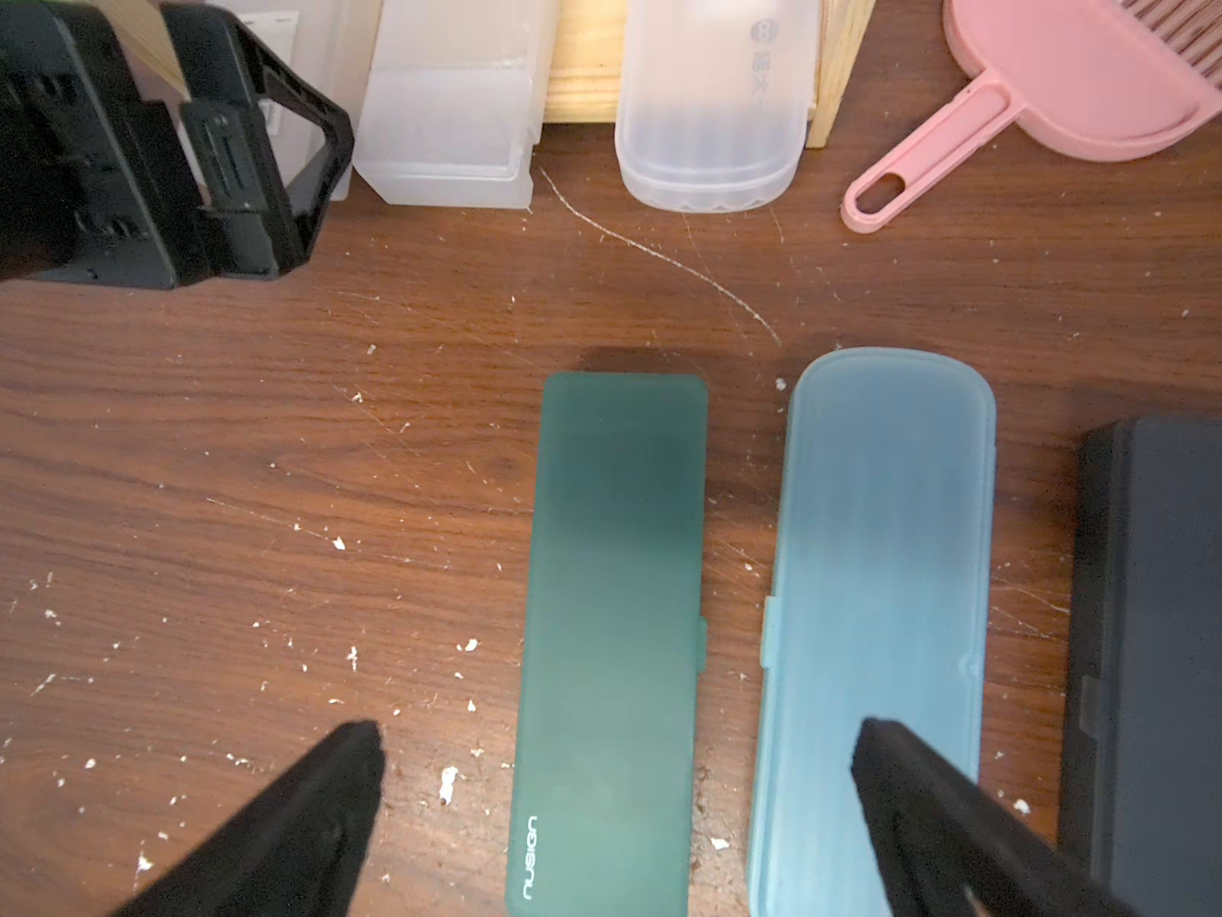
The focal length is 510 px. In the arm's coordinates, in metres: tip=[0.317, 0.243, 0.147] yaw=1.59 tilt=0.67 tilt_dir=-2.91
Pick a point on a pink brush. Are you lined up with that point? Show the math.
Pink brush: at (1106, 74)
Going straight down, the gripper lands at: (641, 656)
Gap right in the image ~ 0.198 m
Gap up in the image ~ 0.225 m
Image right, in the arm's axes = (cos(yaw), sin(yaw)) = (cos(1.59), sin(1.59)) = (-0.019, 1.000)
Image up, in the arm's axes = (-sin(yaw), cos(yaw)) = (-1.000, -0.019)
Move = gap right * image right + gap up * image up = 0.198 * (-0.019, 1.000) + 0.225 * (-1.000, -0.019) = (-0.229, 0.194) m
New position = tip + move = (0.317, 0.243) + (-0.229, 0.194) = (0.088, 0.437) m
Length of the move = sqrt((-0.229)**2 + 0.194**2) = 0.300 m
Lined up (within 0.02 m)? 0.300 >= 0.02, so no
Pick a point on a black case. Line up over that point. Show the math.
Black case: at (1182, 819)
Going straight down, the gripper lands at: (641, 656)
Gap right in the image ~ 0.177 m
Gap up in the image ~ -0.043 m
Image right, in the arm's axes = (cos(yaw), sin(yaw)) = (cos(1.59), sin(1.59)) = (-0.019, 1.000)
Image up, in the arm's axes = (-sin(yaw), cos(yaw)) = (-1.000, -0.019)
Move = gap right * image right + gap up * image up = 0.177 * (-0.019, 1.000) + (-0.043) * (-1.000, -0.019) = (0.040, 0.178) m
New position = tip + move = (0.317, 0.243) + (0.040, 0.178) = (0.357, 0.421) m
Length of the move = sqrt(0.040**2 + 0.178**2) = 0.182 m
Lined up before moving (within 0.02 m)? 0.182 >= 0.02, so no
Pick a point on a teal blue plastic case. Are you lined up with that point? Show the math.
Teal blue plastic case: at (882, 568)
Going straight down, the gripper lands at: (641, 656)
Gap right in the image ~ 0.094 m
Gap up in the image ~ 0.032 m
Image right, in the arm's axes = (cos(yaw), sin(yaw)) = (cos(1.59), sin(1.59)) = (-0.019, 1.000)
Image up, in the arm's axes = (-sin(yaw), cos(yaw)) = (-1.000, -0.019)
Move = gap right * image right + gap up * image up = 0.094 * (-0.019, 1.000) + 0.032 * (-1.000, -0.019) = (-0.034, 0.093) m
New position = tip + move = (0.317, 0.243) + (-0.034, 0.093) = (0.283, 0.336) m
Length of the move = sqrt((-0.034)**2 + 0.093**2) = 0.099 m
Lined up (within 0.02 m)? 0.099 >= 0.02, so no
